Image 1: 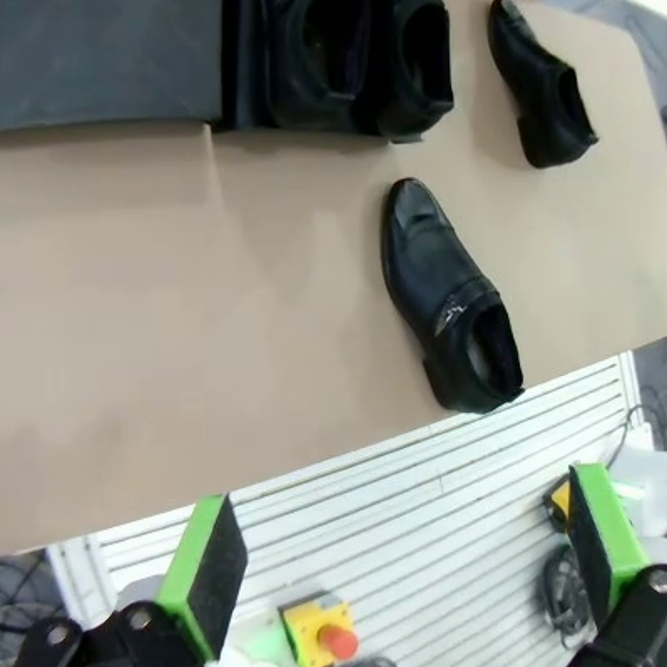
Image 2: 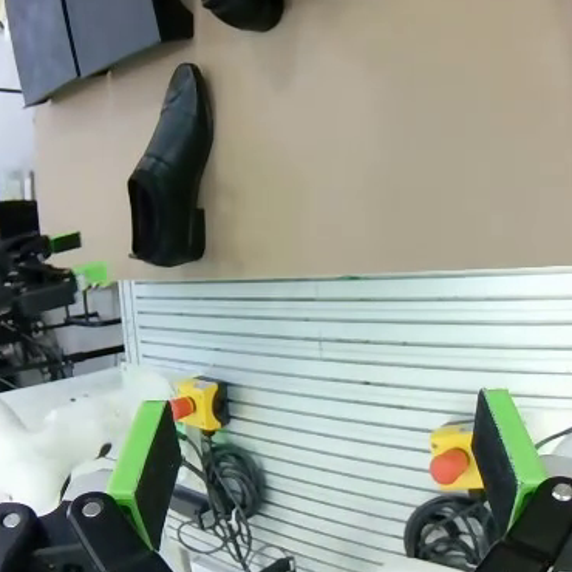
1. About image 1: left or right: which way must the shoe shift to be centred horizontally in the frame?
left
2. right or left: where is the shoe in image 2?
left
